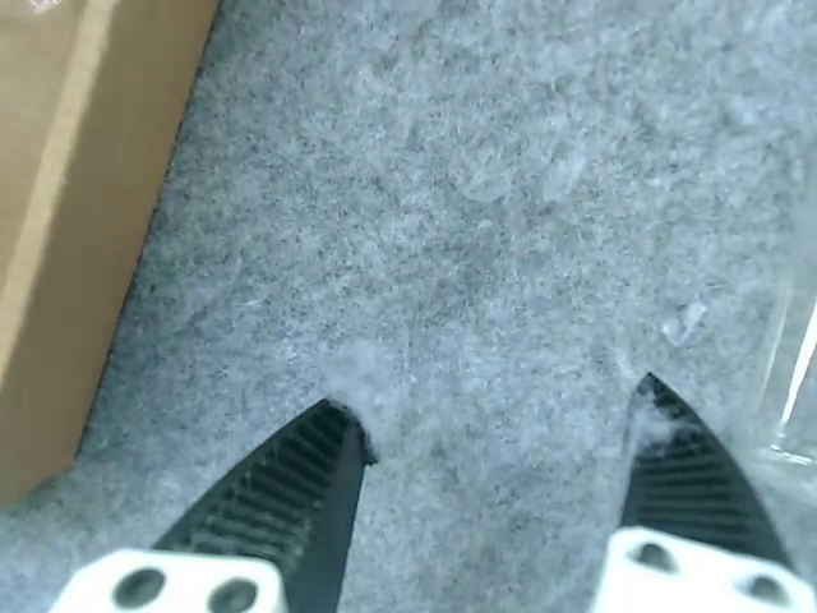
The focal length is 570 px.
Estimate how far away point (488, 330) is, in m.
0.14
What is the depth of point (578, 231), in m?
0.14
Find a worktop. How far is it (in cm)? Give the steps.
Pixel: (512, 192)
Opposite edges: (125, 306), (784, 306)
Size in the image = 784 - 125 = 659 px
Real size ≈ 16.4 cm
Distance from the camera = focal length · real size / size in the image = 570 · 16.4 / 659 = 14.2 cm
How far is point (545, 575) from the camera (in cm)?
14.8
